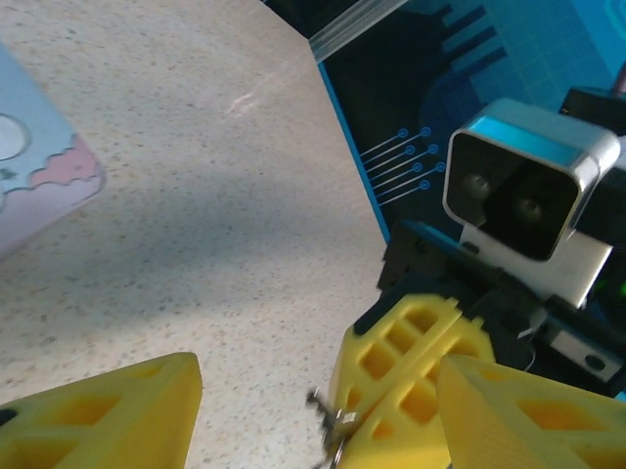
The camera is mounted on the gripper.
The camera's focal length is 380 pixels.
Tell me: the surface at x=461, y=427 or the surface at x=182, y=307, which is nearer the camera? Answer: the surface at x=461, y=427
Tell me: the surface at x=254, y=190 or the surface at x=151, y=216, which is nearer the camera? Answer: the surface at x=151, y=216
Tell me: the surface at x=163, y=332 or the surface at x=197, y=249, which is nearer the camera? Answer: the surface at x=163, y=332
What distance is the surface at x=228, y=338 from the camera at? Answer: 0.296m
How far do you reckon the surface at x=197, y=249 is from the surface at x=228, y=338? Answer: 0.075m
